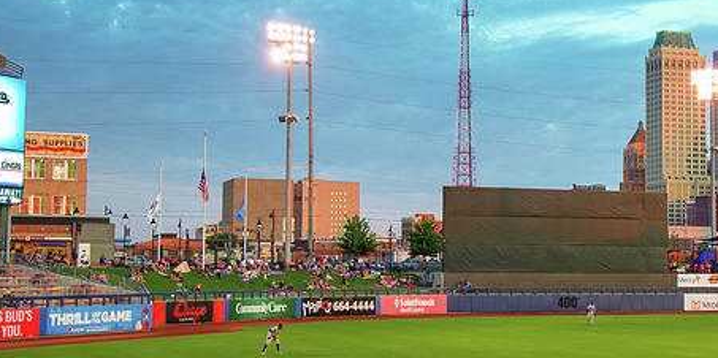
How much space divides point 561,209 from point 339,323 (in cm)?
2025

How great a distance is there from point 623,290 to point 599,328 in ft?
52.5

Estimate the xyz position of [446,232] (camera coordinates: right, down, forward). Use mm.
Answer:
(5877, 3568, 65571)

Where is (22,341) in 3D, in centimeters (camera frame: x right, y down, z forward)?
(-1411, 688, 4463)

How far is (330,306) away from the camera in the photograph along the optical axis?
193 ft

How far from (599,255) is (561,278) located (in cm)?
326

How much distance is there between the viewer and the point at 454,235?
6569 cm

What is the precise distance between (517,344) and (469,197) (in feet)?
83.5

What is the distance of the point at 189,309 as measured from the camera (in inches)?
2104

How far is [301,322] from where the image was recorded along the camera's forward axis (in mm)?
55588

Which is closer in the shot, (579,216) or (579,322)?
(579,322)

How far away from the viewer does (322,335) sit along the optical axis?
4707 centimetres

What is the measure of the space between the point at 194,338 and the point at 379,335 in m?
8.35

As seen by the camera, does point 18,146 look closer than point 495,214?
Yes

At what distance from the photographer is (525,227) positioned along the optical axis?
66220mm

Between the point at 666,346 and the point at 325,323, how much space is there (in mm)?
20347

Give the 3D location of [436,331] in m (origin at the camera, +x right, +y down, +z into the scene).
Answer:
(3.88, 7.53, 48.53)

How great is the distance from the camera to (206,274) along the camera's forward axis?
80.0m

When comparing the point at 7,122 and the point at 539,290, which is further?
the point at 539,290

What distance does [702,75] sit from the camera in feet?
227

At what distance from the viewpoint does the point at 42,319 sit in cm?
4613
